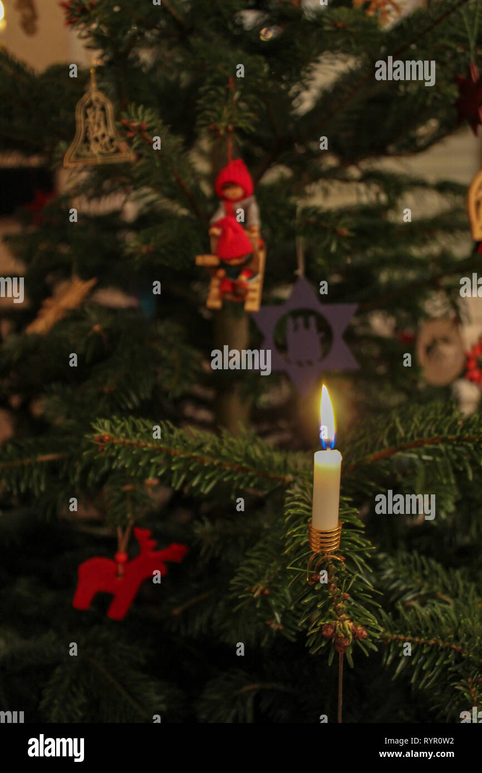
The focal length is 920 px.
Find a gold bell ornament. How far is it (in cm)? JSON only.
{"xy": [96, 132], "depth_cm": 57.5}
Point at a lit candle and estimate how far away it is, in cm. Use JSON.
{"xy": [326, 471], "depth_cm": 40.8}
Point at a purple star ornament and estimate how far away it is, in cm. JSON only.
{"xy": [306, 337], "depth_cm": 63.3}
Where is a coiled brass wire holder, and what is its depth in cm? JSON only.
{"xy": [321, 548], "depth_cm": 41.7}
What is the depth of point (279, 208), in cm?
61.0
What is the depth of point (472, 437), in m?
0.483
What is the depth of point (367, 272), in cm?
75.8
